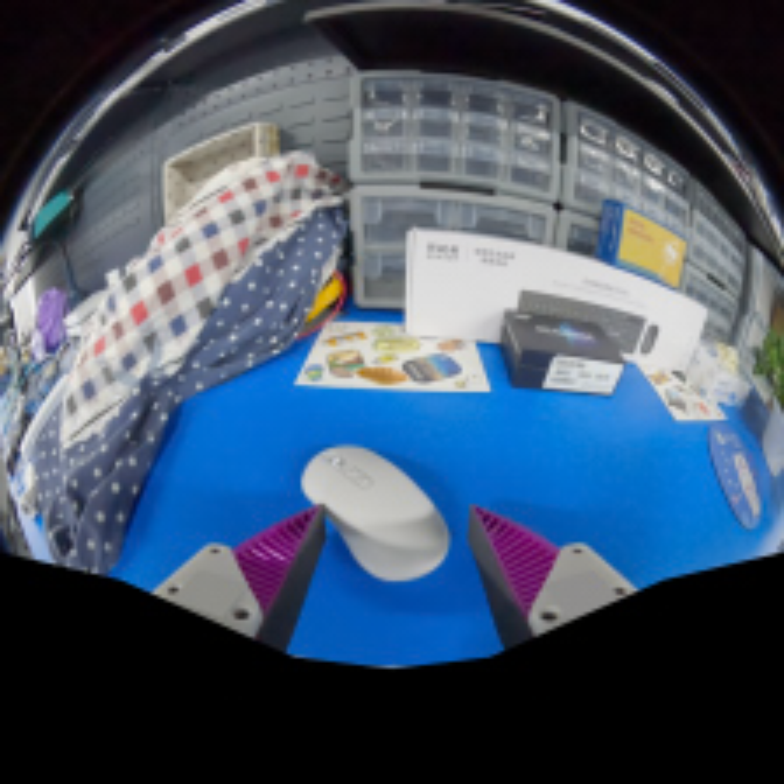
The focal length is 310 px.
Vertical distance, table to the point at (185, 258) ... 0.152 metres
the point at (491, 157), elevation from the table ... 0.248 metres
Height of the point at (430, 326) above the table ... 0.020 metres
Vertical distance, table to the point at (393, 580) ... 0.000 metres
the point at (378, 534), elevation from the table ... 0.036 metres
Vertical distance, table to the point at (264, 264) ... 0.115 metres
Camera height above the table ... 0.200 metres
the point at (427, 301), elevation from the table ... 0.053 metres
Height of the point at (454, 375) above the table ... 0.000 metres
